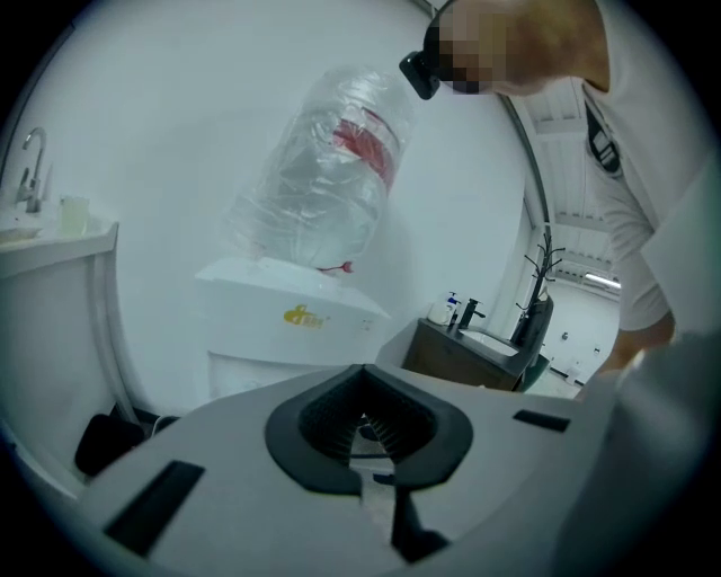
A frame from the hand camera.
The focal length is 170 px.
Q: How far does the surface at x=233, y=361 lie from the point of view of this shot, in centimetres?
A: about 20.2 centimetres
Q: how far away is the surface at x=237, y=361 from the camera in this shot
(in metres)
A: about 0.205 metres
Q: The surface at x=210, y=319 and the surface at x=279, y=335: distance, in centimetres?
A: about 9.1 centimetres
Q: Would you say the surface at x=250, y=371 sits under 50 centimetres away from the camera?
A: yes
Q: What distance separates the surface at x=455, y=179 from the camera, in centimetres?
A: about 67.6 centimetres
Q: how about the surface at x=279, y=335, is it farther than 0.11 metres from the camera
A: yes
